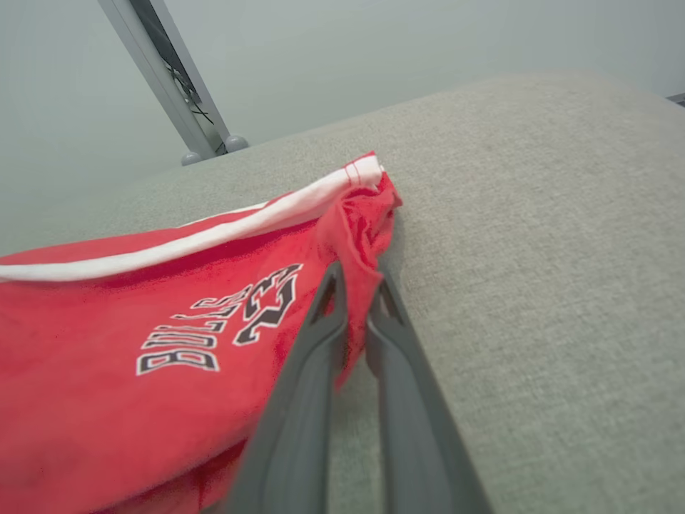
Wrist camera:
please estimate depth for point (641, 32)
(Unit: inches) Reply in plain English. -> Measured from the camera, point (641, 32) is 23.5 in away.
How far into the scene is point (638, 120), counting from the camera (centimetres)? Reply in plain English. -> In this image, the depth of point (638, 120) is roughly 21.2 cm.
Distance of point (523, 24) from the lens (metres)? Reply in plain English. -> The distance between the lens and point (523, 24) is 0.579 m.
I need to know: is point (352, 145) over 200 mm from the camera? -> Yes.
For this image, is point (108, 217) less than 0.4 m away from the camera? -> Yes.
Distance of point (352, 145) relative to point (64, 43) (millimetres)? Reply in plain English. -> Measured in 3D, the distance from point (64, 43) to point (352, 145) is 524 mm.
